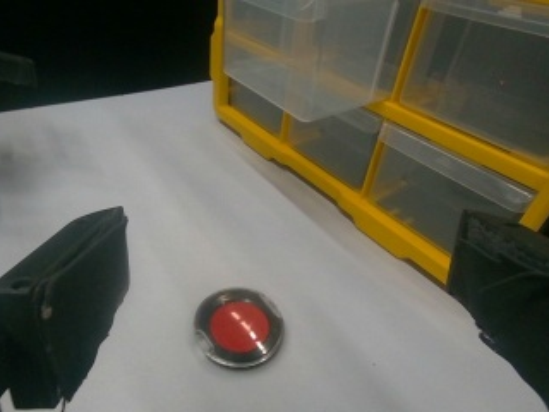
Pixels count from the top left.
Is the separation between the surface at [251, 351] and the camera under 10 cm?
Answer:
No
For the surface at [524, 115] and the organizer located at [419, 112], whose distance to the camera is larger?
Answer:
The organizer located at [419, 112]
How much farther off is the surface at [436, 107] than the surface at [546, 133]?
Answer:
4.7 cm
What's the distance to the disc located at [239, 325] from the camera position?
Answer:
25.4 cm
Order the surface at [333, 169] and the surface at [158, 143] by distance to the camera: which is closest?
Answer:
The surface at [333, 169]
